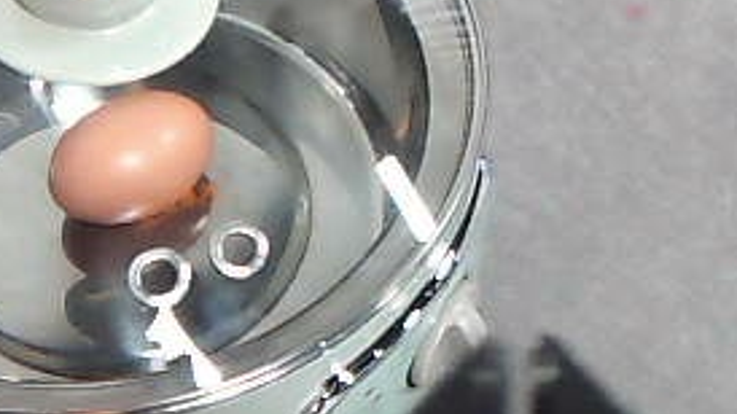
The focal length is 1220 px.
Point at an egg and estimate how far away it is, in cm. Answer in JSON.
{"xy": [135, 157], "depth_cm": 40.5}
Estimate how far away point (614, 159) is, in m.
0.558
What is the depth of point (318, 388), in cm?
34.9
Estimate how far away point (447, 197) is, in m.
0.386
